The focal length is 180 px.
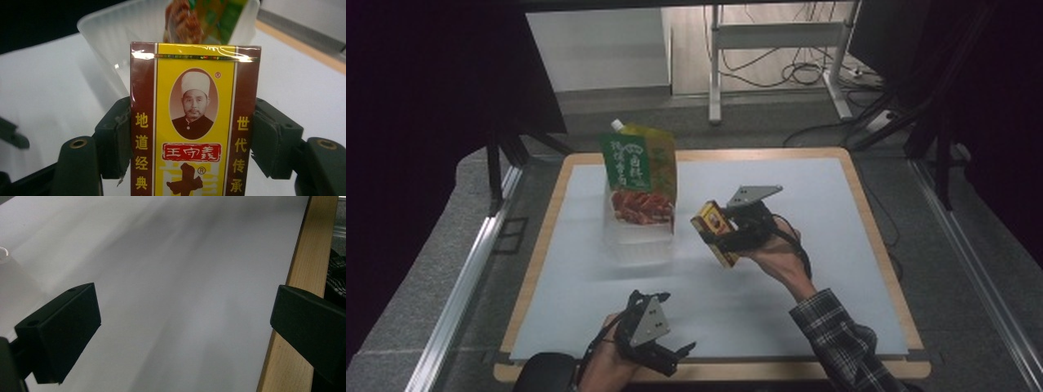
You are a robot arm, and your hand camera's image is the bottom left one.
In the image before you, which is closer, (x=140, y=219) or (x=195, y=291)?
(x=195, y=291)

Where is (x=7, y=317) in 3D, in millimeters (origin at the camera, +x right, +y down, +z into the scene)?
(-143, 21, 152)

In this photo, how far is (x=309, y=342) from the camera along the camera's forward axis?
72 mm

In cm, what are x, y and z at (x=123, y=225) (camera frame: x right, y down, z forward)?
(-6.7, -9.4, 24.0)

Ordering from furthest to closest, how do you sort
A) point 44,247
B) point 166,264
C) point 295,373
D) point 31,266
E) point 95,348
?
1. point 44,247
2. point 31,266
3. point 166,264
4. point 95,348
5. point 295,373

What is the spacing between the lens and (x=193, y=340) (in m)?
0.135

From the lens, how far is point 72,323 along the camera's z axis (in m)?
0.071

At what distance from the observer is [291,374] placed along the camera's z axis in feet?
0.369

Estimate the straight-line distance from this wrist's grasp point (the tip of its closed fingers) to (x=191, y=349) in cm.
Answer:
4.4

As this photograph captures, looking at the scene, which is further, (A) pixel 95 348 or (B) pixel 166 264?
(B) pixel 166 264

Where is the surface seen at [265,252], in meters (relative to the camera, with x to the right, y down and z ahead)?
(0.092, -0.042, 0.176)

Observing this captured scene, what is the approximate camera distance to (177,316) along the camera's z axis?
0.150 meters

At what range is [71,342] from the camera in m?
0.070

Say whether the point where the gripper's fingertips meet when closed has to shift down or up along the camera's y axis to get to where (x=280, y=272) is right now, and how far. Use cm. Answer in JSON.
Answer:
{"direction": "up", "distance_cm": 2.2}

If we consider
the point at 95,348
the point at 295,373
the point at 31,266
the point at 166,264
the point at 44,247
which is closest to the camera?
the point at 295,373

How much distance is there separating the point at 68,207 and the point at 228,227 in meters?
0.268

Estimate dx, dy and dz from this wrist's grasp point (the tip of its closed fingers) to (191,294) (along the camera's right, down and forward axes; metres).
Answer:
(0.007, -0.002, 0.049)

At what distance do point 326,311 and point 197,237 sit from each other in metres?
0.158

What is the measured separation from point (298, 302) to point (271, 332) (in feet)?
0.204

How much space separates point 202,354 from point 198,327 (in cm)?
2.2

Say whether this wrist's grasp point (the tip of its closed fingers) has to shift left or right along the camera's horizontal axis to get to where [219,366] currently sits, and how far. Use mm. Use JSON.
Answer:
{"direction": "right", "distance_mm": 22}

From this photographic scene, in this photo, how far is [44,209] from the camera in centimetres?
30.5

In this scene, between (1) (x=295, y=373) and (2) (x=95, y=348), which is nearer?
(1) (x=295, y=373)

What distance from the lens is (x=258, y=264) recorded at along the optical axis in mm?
169

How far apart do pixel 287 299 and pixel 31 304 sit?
20.8cm

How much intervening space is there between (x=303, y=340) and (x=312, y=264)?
0.401 ft

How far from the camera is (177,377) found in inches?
4.82
